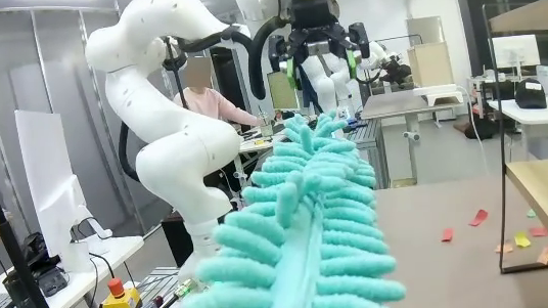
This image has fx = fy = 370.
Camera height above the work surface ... 32 centimetres
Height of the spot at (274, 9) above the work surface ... 44 centimetres
